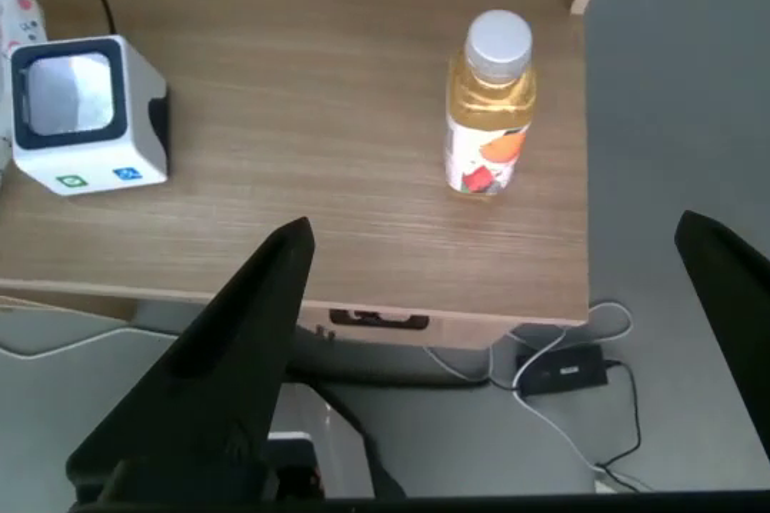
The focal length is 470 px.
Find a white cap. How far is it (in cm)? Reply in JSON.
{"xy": [499, 43], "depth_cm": 26.8}
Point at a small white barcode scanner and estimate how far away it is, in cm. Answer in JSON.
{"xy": [83, 113], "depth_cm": 37.5}
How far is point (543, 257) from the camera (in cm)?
42.5
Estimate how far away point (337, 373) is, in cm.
105.1
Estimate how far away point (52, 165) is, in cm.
37.5
